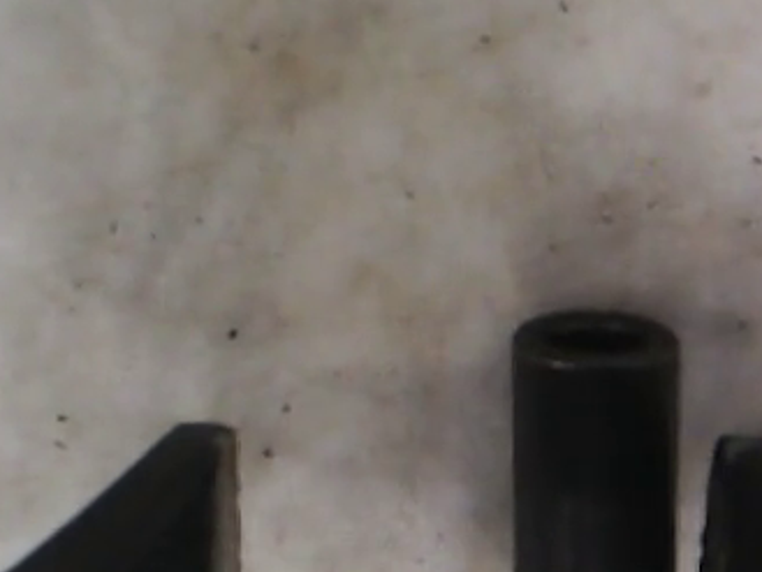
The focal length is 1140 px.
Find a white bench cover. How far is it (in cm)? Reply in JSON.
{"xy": [59, 22], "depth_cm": 12.3}
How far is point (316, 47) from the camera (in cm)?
12.4
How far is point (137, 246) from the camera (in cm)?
12.8
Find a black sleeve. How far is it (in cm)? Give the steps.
Position in the image: (594, 487)
Opposite edges: (513, 489), (677, 489)
Size in pixels = 677 - 513 = 164 px
Actual size ~ 1.8 cm
Distance = focal length * actual size / size in pixels = 1140 * 1.8 / 164 = 12.5 cm
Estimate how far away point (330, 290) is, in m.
0.129
